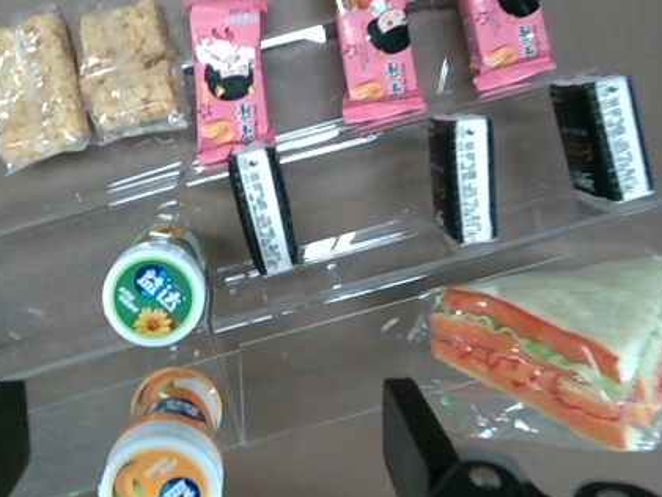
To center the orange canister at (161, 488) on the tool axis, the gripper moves 0.03 meters to the left and 0.10 meters down.
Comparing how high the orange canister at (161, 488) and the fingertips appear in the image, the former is lower.
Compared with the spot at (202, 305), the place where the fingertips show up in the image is lower.
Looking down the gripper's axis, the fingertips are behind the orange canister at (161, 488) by 0.10 meters.
